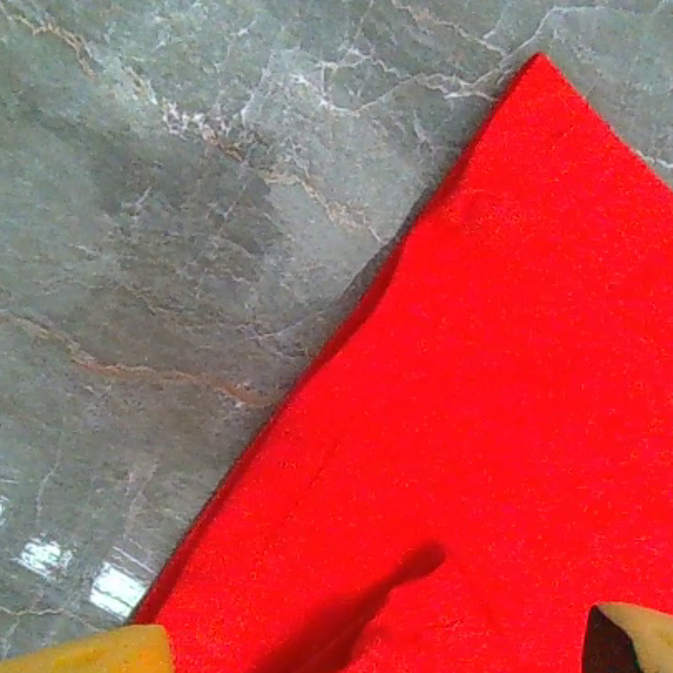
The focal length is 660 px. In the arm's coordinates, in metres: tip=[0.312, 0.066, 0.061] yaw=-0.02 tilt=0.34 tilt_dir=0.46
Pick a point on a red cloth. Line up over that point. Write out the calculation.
Red cloth: pixel (569, 412)
Where the gripper would land: (309, 501)
Offset right in the image ≈ 0.060 m
Offset up in the image ≈ 0.013 m
Image right, in the arm's axes = (cos(yaw), sin(yaw)) = (cos(-0.02), sin(-0.02)) = (1.000, -0.020)
Image up, in the arm's axes = (-sin(yaw), cos(yaw)) = (0.020, 1.000)
Move = offset right · image right + offset up · image up = 0.060 · (1.000, -0.020) + 0.013 · (0.020, 1.000) = (0.060, 0.012) m
New position = tip + move = (0.312, 0.066) + (0.060, 0.012) = (0.372, 0.078) m
Distance to move = √(0.060² + 0.012²) = 0.061 m
Lined up before the move (within 0.02 m)? 0.061 ≥ 0.02, so no
